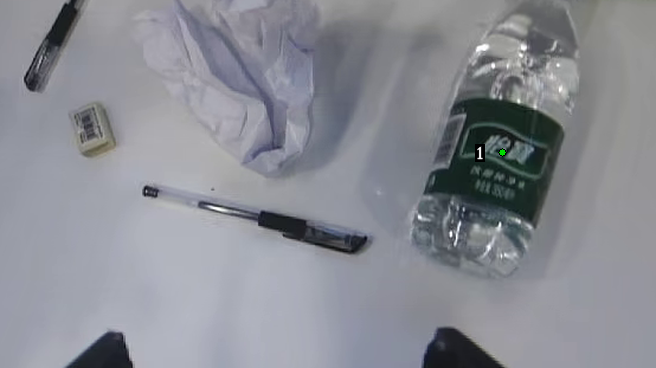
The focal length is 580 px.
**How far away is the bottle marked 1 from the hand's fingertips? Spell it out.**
eight inches

